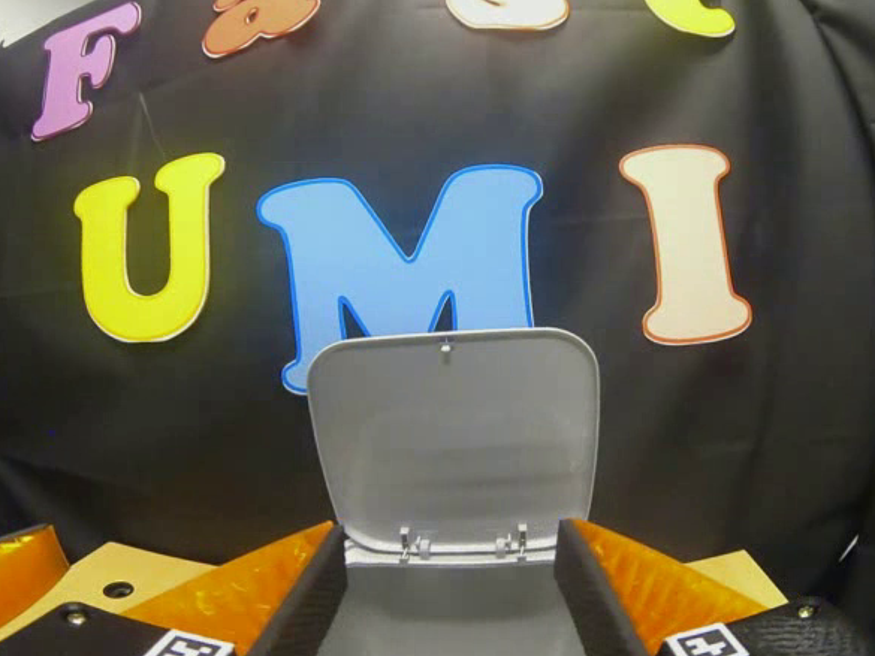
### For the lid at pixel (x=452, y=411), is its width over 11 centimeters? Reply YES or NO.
YES.

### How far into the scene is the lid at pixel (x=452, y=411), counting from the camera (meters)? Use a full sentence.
From the lens, the lid at pixel (x=452, y=411) is about 0.315 meters away.

